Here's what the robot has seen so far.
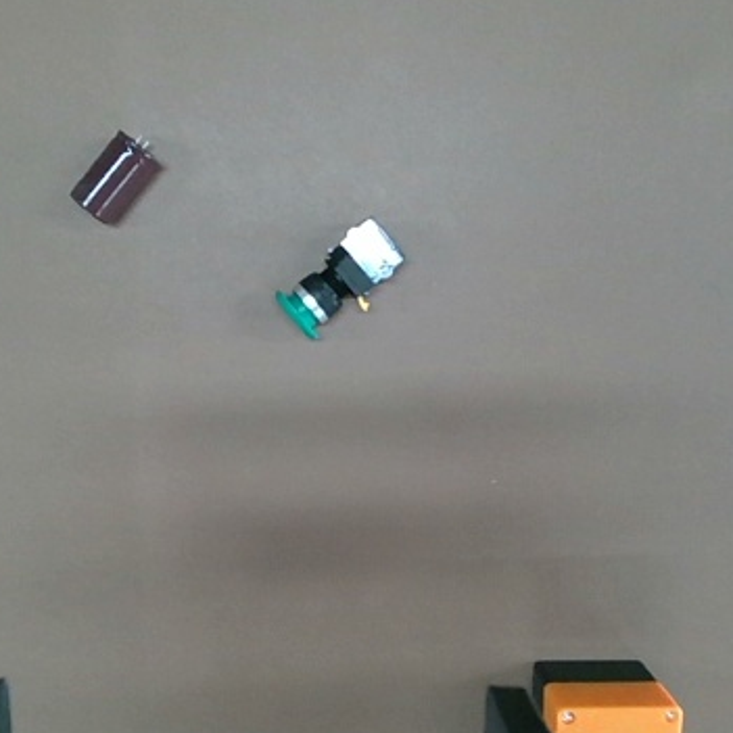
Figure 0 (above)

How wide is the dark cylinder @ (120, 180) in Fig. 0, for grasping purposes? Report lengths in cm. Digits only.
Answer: 3.3
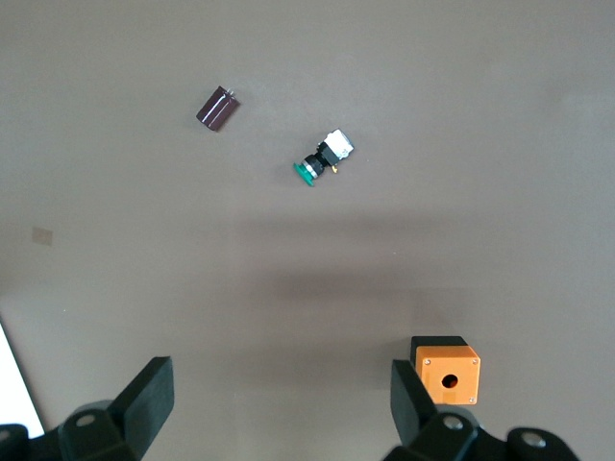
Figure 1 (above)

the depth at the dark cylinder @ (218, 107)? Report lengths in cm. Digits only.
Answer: 47.5
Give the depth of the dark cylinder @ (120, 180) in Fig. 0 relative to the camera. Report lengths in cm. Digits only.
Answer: 49.2
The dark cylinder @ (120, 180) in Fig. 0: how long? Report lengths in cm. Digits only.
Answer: 5.3
